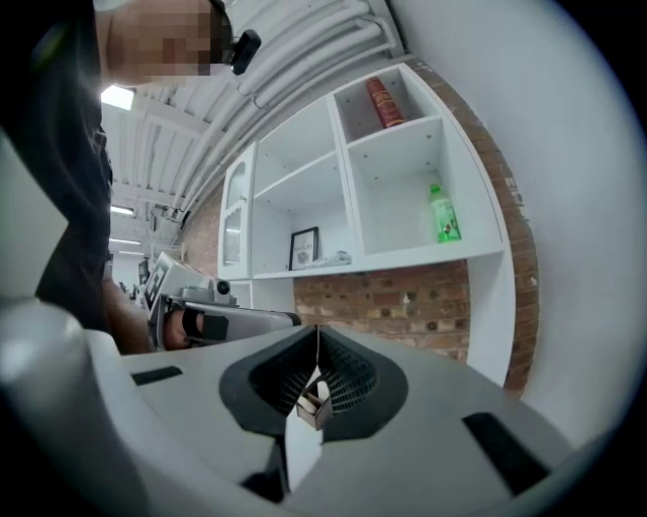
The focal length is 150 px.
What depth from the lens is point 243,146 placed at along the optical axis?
1.265 meters

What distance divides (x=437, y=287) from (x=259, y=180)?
0.834 metres

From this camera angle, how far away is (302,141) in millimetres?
636

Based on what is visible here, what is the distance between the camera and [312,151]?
702 mm

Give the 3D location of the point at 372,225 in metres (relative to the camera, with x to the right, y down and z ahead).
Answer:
(0.158, -0.088, 0.452)

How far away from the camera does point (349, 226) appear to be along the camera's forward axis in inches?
13.39

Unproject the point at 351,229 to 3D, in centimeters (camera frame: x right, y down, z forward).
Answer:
(6.8, -5.5, 33.7)

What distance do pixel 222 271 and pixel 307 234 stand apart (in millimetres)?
442

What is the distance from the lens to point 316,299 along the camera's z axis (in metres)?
0.733

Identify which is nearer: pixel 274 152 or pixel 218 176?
pixel 274 152

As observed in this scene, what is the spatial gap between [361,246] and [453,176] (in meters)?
0.326

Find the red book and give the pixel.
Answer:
[382, 102]

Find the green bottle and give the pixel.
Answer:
(441,214)

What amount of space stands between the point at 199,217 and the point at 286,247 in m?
2.345

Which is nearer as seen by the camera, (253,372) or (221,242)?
(253,372)

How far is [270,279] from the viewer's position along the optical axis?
590 mm

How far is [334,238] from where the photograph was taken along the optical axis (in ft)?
2.071

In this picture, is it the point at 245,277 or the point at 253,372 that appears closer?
the point at 253,372

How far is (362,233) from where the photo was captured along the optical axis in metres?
0.327
